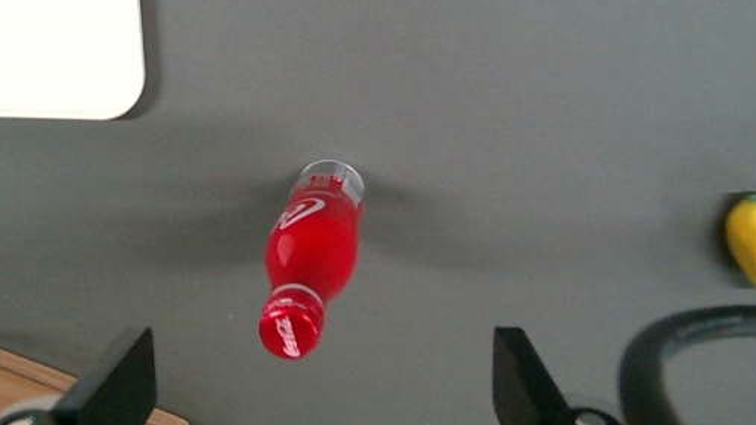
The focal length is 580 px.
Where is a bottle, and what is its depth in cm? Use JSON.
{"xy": [313, 237], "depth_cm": 31.6}
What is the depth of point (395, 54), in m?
0.404
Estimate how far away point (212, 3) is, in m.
0.398
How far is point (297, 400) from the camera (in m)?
0.474
